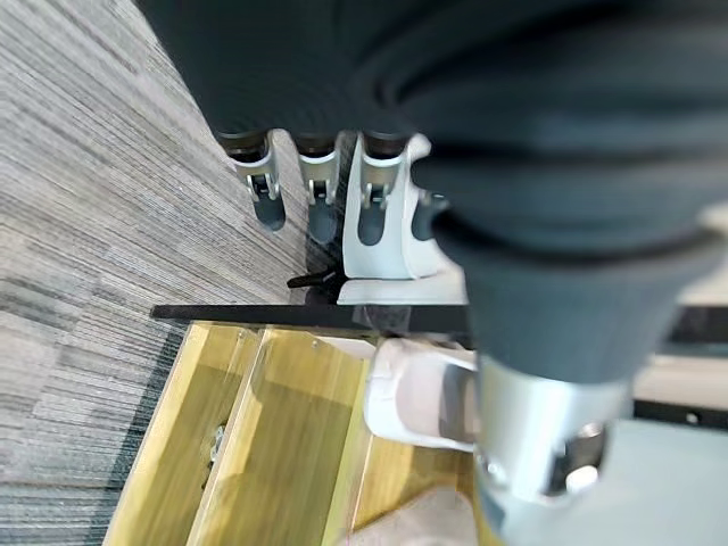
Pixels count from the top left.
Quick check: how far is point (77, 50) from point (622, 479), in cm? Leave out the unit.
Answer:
89.3
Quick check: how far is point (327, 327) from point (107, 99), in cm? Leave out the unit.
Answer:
61.5
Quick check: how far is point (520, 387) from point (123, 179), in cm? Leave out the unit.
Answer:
70.9
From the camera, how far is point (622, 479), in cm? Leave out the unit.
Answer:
28.8
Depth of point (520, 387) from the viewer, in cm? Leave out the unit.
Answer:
9.1
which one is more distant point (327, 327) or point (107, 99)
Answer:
point (107, 99)
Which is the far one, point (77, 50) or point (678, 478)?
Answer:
point (77, 50)
